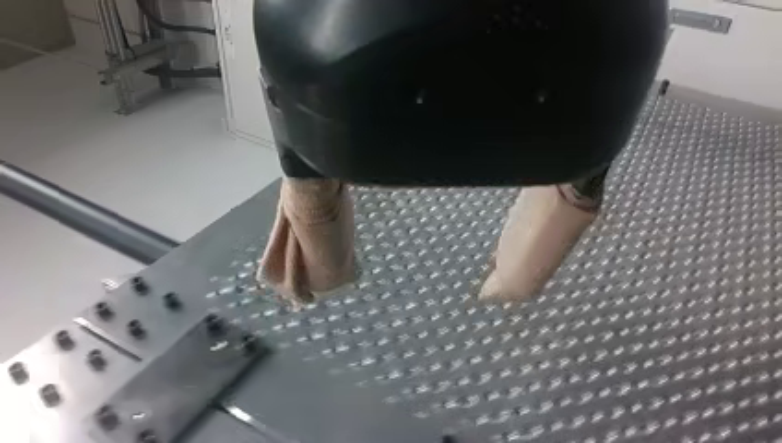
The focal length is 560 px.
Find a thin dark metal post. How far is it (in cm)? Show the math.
Position in the image: (137, 242)
Opposite edges: (76, 230), (89, 201)
Apparent size = sqrt((89 - 76)**2 + (230 - 201)**2) = 32 px
True size ~ 2.9 cm
Distance = focal length * true size / apparent size = 560 * 2.9 / 32 = 50.8 cm
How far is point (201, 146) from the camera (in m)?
1.877
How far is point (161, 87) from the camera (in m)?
2.200
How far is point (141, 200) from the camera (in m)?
1.629
